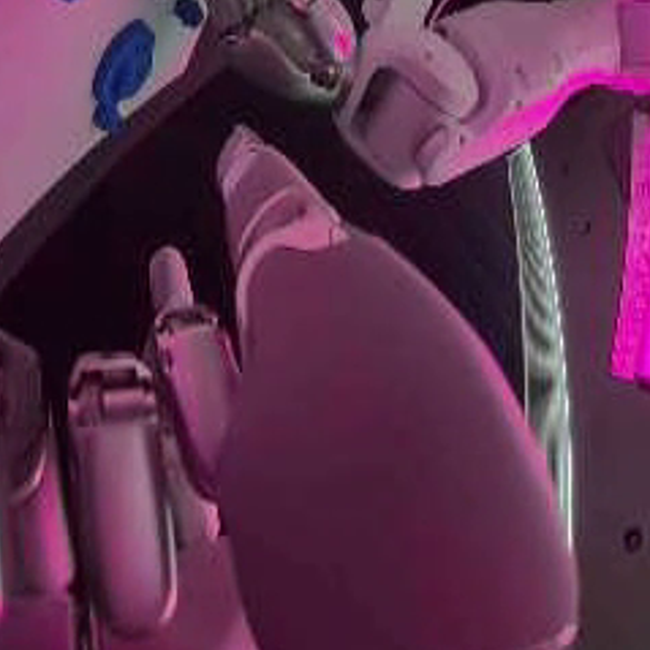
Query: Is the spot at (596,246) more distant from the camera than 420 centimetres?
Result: No.
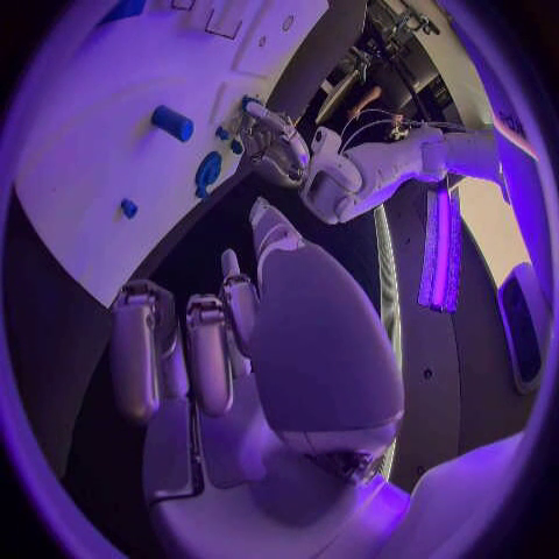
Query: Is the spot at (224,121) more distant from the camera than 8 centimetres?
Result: Yes.
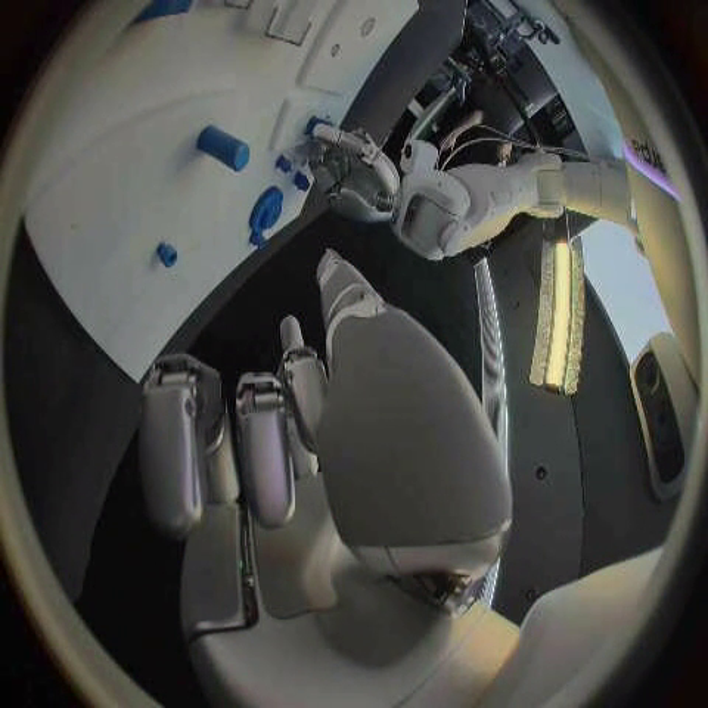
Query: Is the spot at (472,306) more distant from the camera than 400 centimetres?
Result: No.
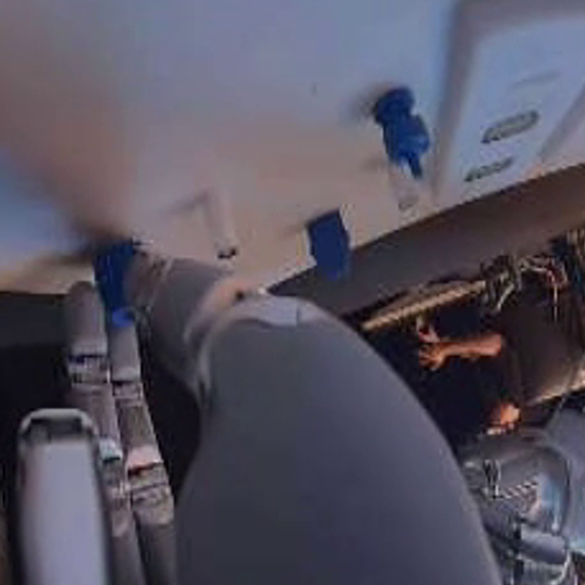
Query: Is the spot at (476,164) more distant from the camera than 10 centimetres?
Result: Yes.
